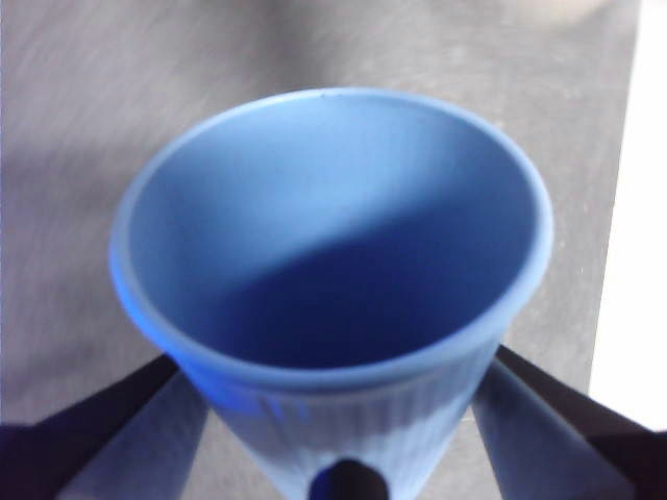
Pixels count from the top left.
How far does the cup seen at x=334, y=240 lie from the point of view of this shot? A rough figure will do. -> about 13cm
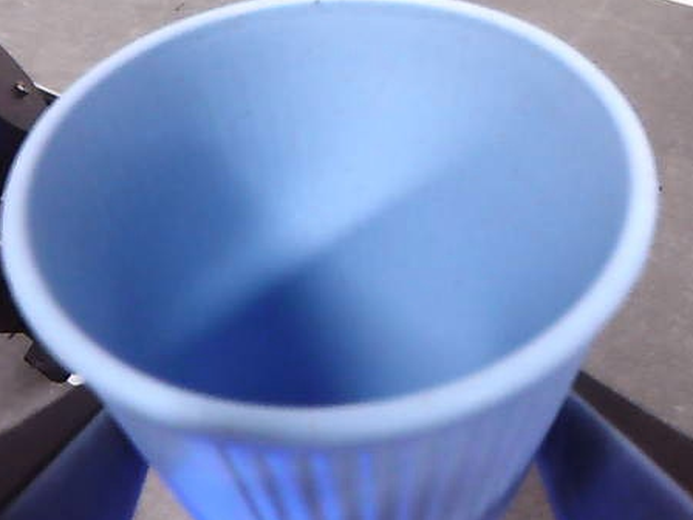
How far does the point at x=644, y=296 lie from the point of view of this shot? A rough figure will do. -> about 45cm
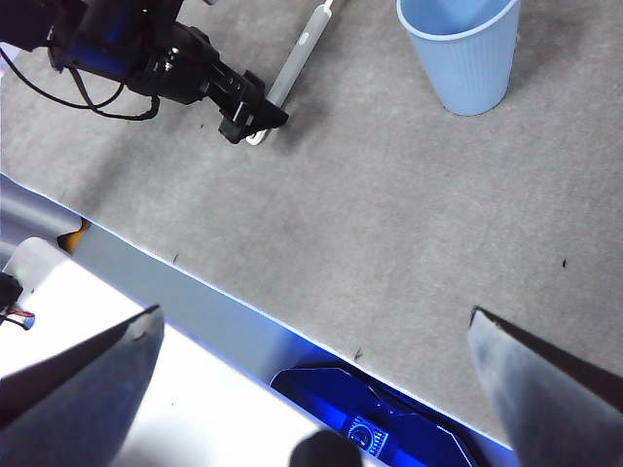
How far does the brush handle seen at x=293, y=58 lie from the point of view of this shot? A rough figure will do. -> about 46cm
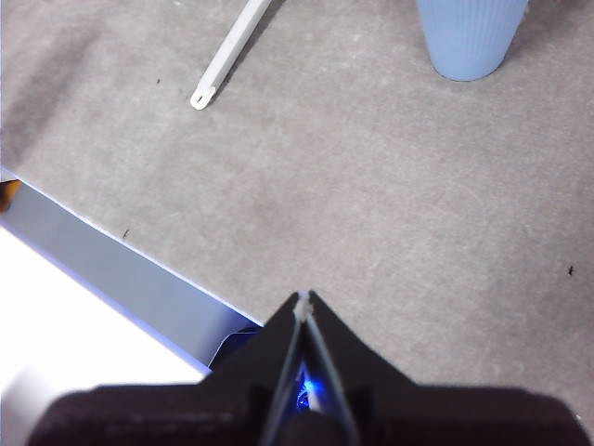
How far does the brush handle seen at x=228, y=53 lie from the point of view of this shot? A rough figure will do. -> about 39cm
